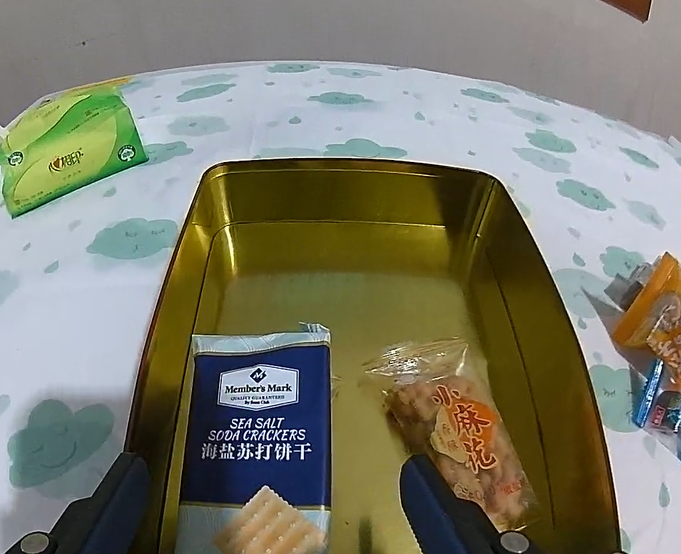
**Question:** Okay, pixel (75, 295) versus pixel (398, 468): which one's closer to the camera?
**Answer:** pixel (398, 468)

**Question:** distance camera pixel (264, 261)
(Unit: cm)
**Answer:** 24.0

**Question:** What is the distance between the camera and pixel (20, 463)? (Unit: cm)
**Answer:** 14.2

